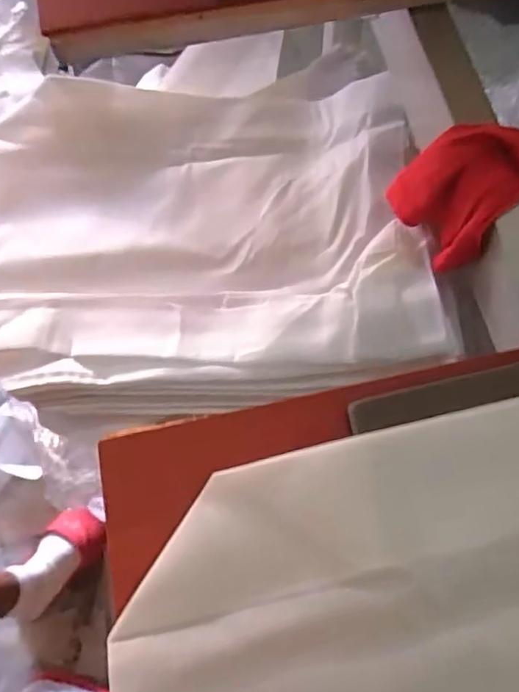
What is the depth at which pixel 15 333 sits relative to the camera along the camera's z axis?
0.567 metres

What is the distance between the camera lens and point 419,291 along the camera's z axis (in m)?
0.493

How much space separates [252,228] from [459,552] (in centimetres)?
41.8

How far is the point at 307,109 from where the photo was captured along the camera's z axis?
26.37 inches

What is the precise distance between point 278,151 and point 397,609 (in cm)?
52.4

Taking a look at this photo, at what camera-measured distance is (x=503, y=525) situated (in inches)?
10.10

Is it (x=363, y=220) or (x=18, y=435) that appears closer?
(x=363, y=220)

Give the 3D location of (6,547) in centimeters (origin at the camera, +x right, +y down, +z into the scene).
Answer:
(-49.7, 39.9, 116.0)

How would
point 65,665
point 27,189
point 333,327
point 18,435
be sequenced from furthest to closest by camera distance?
point 18,435, point 65,665, point 27,189, point 333,327

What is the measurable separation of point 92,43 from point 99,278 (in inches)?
9.07

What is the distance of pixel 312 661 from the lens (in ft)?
0.803

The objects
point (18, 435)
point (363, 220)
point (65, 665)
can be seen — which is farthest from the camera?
point (18, 435)

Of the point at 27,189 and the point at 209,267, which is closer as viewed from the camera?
the point at 209,267

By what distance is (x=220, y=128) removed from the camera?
65.7 centimetres

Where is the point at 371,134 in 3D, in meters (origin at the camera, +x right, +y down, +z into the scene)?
(0.116, -0.218, 0.596)

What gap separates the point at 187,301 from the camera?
56.5cm

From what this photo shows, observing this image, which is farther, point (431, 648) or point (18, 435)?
point (18, 435)

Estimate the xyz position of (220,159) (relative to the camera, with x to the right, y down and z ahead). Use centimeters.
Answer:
(-4.3, -20.8, 65.3)

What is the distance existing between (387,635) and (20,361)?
430mm

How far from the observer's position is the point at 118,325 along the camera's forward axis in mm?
556

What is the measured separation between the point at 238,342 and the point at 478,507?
30.5 centimetres

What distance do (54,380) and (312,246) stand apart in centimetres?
27.6

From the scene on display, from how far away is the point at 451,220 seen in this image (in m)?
0.463
